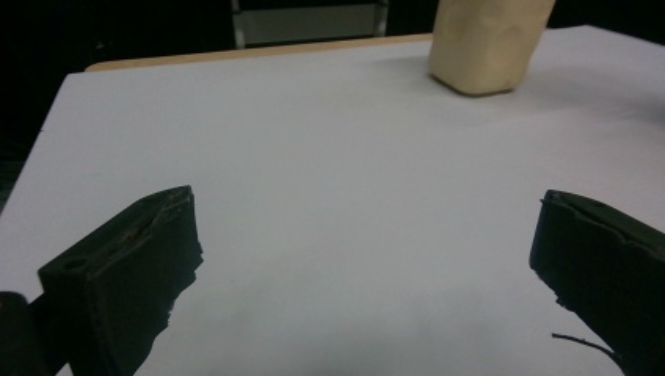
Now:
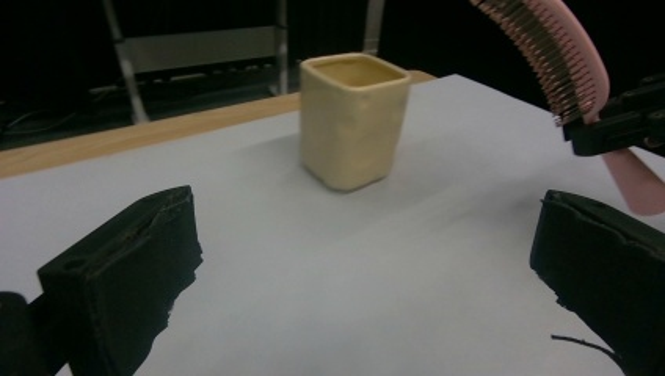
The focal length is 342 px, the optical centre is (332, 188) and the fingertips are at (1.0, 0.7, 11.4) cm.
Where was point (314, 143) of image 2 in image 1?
[447, 47]
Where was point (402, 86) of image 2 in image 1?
out of view
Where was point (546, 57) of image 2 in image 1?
out of view
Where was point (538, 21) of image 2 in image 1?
out of view
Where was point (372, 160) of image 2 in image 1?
[510, 61]
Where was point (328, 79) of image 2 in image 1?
out of view
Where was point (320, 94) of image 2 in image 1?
out of view
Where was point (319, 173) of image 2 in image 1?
[447, 80]
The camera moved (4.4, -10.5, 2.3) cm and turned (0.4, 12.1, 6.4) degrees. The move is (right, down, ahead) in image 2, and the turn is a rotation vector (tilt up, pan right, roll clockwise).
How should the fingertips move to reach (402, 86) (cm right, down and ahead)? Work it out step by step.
In image 1: out of view, so can't triangulate
Estimated depth ≈ 30.1 cm
Right of the camera = (x - centre x) × depth / focal length = (402 - 332) × 30.1 / 342 = 6.2 cm
Down from the camera = (y - centre y) × depth / focal length = (86 - 188) × 30.1 / 342 = -9.0 cm
From the fingertips = (right, down, depth) - fingertips = (6.2, -9.0, 30.1) - (1.0, 0.7, 11.4) = (5.2, -9.7, 18.7) cm
Between the fingers? no
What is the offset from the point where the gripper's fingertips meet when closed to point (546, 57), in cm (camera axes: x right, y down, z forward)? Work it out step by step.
In image 1: out of view, so can't triangulate
Estimated depth ≈ 22.8 cm
Right of the camera ≈ 14.4 cm
Down from the camera ≈ -8.9 cm
From the fingertips = (right, down, depth) - fingertips = (14.4, -8.9, 22.8) - (1.0, 0.7, 11.4) = (13.4, -9.6, 11.4) cm
Between the fingers? no
